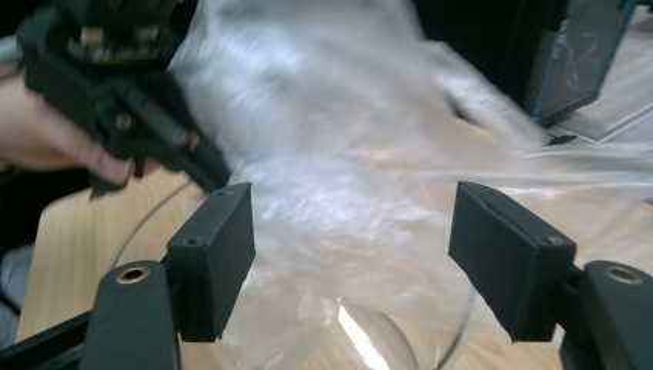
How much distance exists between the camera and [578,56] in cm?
141.6

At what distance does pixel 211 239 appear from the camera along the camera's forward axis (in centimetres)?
7.4

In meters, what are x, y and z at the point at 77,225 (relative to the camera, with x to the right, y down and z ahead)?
(-0.322, 0.053, 0.432)

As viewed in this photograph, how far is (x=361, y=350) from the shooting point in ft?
0.865

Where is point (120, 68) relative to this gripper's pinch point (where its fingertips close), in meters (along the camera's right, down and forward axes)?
(-0.113, -0.066, 0.057)

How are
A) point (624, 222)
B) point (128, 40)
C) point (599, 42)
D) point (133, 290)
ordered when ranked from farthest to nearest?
1. point (599, 42)
2. point (624, 222)
3. point (128, 40)
4. point (133, 290)

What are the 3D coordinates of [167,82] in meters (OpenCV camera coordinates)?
(-0.088, -0.057, 0.185)

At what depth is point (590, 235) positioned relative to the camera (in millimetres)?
323

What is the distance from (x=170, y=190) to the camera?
47.0cm

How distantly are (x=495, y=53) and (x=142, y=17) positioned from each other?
1362 mm

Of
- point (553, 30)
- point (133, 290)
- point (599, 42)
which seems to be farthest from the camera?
point (599, 42)

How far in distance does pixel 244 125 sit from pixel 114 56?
0.070 meters

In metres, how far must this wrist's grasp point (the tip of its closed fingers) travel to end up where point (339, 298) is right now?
0.212

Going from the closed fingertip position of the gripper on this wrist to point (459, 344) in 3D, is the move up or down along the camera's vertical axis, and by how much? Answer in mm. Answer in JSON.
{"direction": "down", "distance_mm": 118}

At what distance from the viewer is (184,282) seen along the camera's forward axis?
2.87 inches

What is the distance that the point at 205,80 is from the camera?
18.6cm

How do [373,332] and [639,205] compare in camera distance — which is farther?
[639,205]

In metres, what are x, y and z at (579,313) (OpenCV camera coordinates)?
(0.051, 0.026, 0.067)

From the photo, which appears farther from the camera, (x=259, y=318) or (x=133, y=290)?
(x=259, y=318)

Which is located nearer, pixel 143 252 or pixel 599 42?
pixel 143 252

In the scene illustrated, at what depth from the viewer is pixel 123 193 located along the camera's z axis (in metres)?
0.477

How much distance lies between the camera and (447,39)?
133.3cm

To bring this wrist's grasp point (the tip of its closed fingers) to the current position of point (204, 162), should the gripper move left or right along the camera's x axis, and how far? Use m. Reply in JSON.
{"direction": "left", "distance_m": 0.065}

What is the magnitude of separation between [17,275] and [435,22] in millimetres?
1915

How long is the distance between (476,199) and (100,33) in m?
0.182

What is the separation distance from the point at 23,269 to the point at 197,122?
1627mm

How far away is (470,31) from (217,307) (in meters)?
1.449
